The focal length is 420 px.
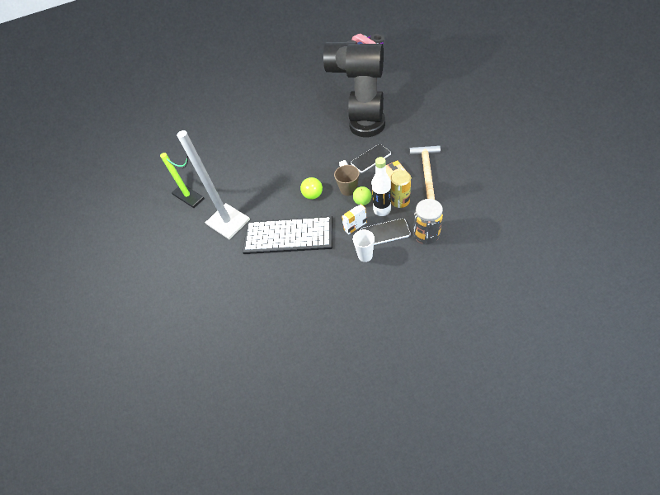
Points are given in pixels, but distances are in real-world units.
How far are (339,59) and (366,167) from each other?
427 mm

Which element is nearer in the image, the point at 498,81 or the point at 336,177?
the point at 336,177

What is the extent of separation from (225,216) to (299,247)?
29.2 centimetres

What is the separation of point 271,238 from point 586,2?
6.240ft

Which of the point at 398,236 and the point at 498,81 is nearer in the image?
the point at 398,236

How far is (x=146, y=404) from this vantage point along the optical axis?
118.1 centimetres

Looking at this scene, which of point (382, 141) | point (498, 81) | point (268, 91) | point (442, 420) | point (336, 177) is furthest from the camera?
point (268, 91)

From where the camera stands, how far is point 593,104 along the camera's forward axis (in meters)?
1.624

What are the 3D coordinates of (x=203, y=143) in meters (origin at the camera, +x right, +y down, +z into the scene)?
(-0.530, -0.433, 1.776)

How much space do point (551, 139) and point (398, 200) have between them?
2.095ft

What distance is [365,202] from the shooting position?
145.1 cm

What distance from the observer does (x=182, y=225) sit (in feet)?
5.038

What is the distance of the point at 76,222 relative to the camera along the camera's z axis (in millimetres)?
1611

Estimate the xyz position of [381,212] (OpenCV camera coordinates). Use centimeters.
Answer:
(17.4, -11.8, 143.2)

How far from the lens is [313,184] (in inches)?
58.13

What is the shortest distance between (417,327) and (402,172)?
0.505 metres

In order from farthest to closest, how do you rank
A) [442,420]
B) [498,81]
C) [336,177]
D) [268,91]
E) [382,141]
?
[268,91], [498,81], [382,141], [336,177], [442,420]

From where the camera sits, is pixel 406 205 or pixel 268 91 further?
pixel 268 91

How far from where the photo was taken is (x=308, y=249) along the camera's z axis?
140.0 centimetres

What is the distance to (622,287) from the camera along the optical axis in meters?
1.202

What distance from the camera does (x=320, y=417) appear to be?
110.5 cm

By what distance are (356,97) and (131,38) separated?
154.7 cm

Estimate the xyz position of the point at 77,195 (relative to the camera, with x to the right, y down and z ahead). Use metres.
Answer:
(-1.010, -0.209, 1.695)
